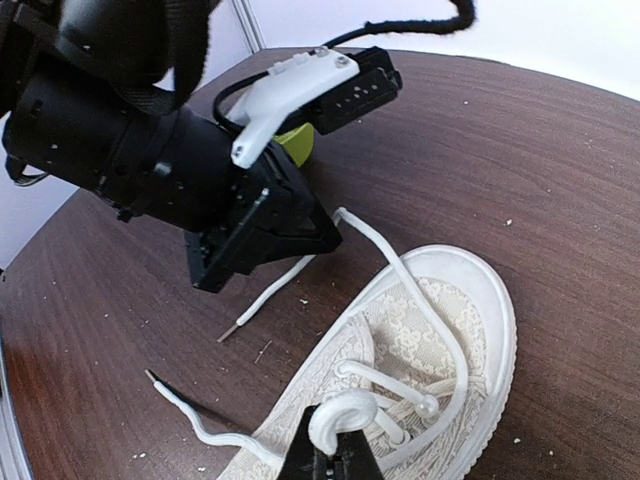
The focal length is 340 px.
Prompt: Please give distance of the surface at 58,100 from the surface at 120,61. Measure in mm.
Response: 36

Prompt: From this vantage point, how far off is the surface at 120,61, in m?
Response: 0.088

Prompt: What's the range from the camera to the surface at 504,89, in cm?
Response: 33.9

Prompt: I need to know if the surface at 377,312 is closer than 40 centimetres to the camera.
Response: yes

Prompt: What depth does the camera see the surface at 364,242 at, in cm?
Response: 24.8

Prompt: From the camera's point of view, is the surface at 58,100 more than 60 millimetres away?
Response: yes

